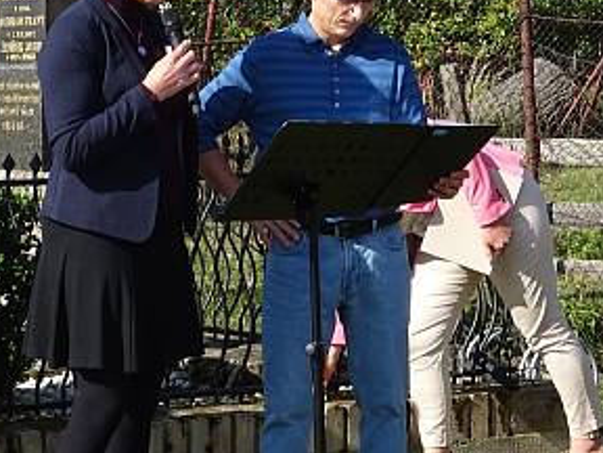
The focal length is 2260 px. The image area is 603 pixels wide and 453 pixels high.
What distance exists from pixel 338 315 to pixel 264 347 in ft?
2.27

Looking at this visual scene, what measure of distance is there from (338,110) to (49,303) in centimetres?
109

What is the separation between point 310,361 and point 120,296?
677 millimetres

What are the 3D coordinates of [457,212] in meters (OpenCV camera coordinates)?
(0.58, -0.05, 8.49)

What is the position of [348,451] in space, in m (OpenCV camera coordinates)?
(0.18, 0.85, 8.52)

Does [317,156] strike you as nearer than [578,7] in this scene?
Yes

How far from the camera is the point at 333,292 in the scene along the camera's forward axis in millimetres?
6610

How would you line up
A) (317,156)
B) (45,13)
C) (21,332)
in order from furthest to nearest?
(45,13) > (21,332) > (317,156)

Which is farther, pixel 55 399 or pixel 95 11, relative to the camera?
pixel 55 399

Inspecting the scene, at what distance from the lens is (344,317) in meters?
6.75

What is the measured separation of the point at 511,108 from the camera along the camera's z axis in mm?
16805

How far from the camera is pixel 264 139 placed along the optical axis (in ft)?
22.1

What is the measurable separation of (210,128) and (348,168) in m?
0.68

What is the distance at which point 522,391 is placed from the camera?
911cm

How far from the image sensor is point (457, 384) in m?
9.06

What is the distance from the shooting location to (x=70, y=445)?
20.2 feet

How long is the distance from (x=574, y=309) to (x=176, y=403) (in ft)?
10.0

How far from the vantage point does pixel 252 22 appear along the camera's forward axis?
814 inches

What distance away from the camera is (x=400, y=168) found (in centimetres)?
614

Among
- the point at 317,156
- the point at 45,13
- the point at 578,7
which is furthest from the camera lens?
the point at 578,7

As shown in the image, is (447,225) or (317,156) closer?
(317,156)

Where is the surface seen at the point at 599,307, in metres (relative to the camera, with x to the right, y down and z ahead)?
(1.48, 0.40, 11.31)

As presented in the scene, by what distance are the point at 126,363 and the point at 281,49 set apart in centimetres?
111
